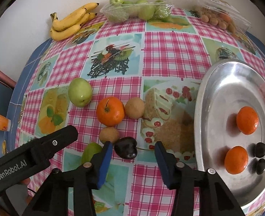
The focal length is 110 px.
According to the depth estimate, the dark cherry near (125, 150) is 11.8 cm from the camera.
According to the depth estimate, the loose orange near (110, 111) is 12.8 cm from the camera.
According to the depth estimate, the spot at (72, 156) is 14.8 cm from the camera.
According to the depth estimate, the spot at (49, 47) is 31.9 cm from the camera.
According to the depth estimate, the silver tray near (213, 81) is 12.1 cm from the camera.
